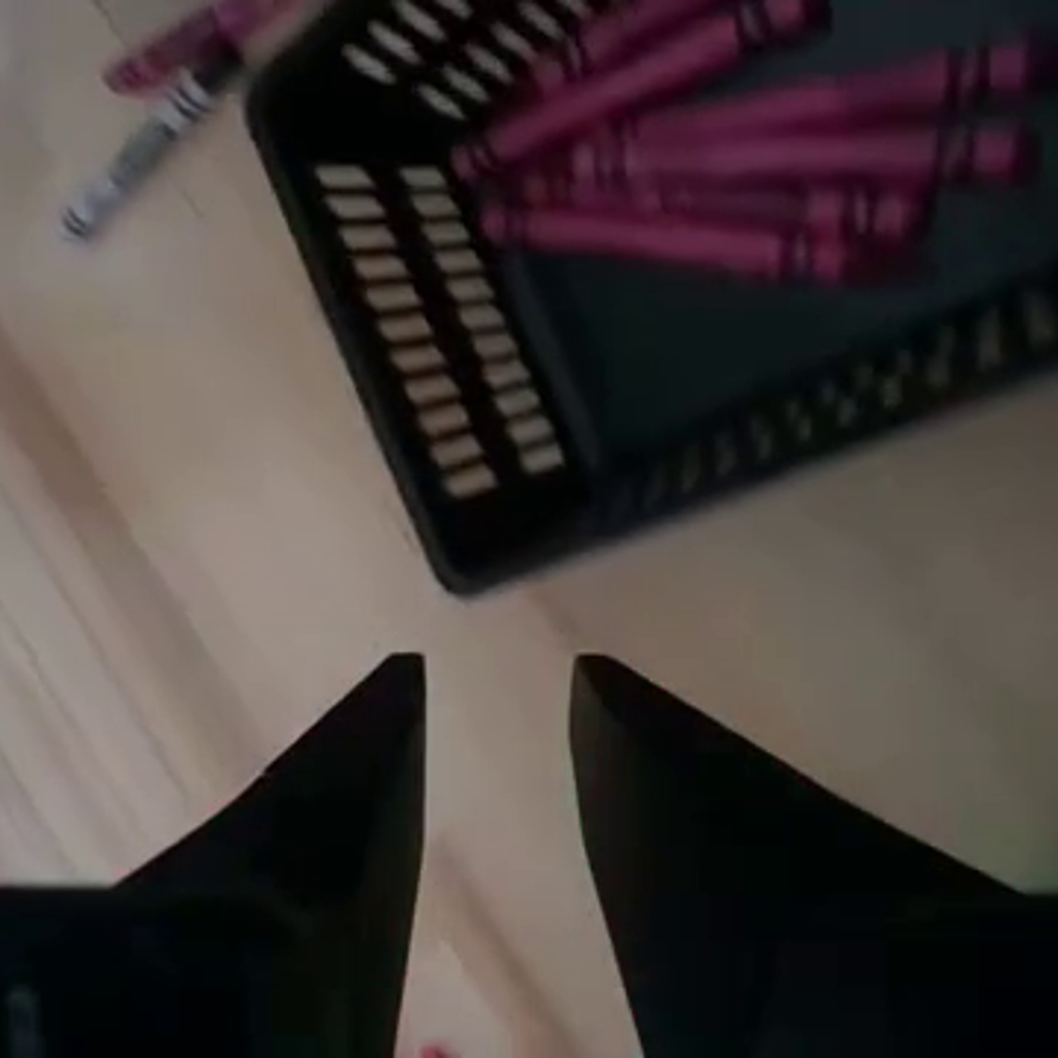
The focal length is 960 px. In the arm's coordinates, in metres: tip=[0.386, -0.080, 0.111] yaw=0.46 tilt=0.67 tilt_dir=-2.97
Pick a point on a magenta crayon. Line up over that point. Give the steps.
Magenta crayon: at (938, 86)
Where the gripper would land: (798, 555)
Gap right in the picture ≈ 0.022 m
Gap up in the picture ≈ 0.086 m
Picture right, in the arm's axes = (cos(yaw), sin(yaw)) = (cos(0.46), sin(0.46)) = (0.896, 0.444)
Picture up, in the arm's axes = (-sin(yaw), cos(yaw)) = (-0.444, 0.896)
Move = gap right · picture right + gap up · picture up = 0.022 · (0.896, 0.444) + 0.086 · (-0.444, 0.896) = (-0.018, 0.087) m
New position = tip + move = (0.386, -0.080) + (-0.018, 0.087) = (0.368, 0.007) m
Length of the move = √((-0.018)² + 0.087²) = 0.089 m
Already lined up (within 0.02 m)? 0.089 ≥ 0.02, so no
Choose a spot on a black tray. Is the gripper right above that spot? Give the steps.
Black tray: at (595, 386)
Where the gripper would land: (798, 555)
Gap right in the picture ≈ -0.045 m
Gap up in the picture ≈ 0.035 m
Picture right, in the arm's axes = (cos(yaw), sin(yaw)) = (cos(0.46), sin(0.46)) = (0.896, 0.444)
Picture up, in the arm's axes = (-sin(yaw), cos(yaw)) = (-0.444, 0.896)
Move = gap right · picture right + gap up · picture up = -0.045 · (0.896, 0.444) + 0.035 · (-0.444, 0.896) = (-0.056, 0.011) m
New position = tip + move = (0.386, -0.080) + (-0.056, 0.011) = (0.330, -0.069) m
Length of the move = √((-0.056)² + 0.011²) = 0.057 m
Lined up (within 0.02 m)? 0.057 ≥ 0.02, so no
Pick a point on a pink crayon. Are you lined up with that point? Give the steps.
Pink crayon: at (915, 160)
Where the gripper would land: (798, 555)
Gap right in the picture ≈ 0.018 m
Gap up in the picture ≈ 0.075 m
Picture right, in the arm's axes = (cos(yaw), sin(yaw)) = (cos(0.46), sin(0.46)) = (0.896, 0.444)
Picture up, in the arm's axes = (-sin(yaw), cos(yaw)) = (-0.444, 0.896)
Move = gap right · picture right + gap up · picture up = 0.018 · (0.896, 0.444) + 0.075 · (-0.444, 0.896) = (-0.017, 0.075) m
New position = tip + move = (0.386, -0.080) + (-0.017, 0.075) = (0.369, -0.005) m
Length of the move = √((-0.017)² + 0.075²) = 0.077 m
Lined up (within 0.02 m)? 0.077 ≥ 0.02, so no
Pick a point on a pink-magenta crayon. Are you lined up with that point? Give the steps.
Pink-magenta crayon: at (756, 251)
Where the gripper would land: (798, 555)
Gap right in the picture ≈ -0.009 m
Gap up in the picture ≈ 0.061 m
Picture right, in the arm's axes = (cos(yaw), sin(yaw)) = (cos(0.46), sin(0.46)) = (0.896, 0.444)
Picture up, in the arm's axes = (-sin(yaw), cos(yaw)) = (-0.444, 0.896)
Move = gap right · picture right + gap up · picture up = -0.009 · (0.896, 0.444) + 0.061 · (-0.444, 0.896) = (-0.035, 0.051) m
New position = tip + move = (0.386, -0.080) + (-0.035, 0.051) = (0.351, -0.029) m
Length of the move = √((-0.035)² + 0.051²) = 0.062 m
Lined up (within 0.02 m)? 0.062 ≥ 0.02, so no
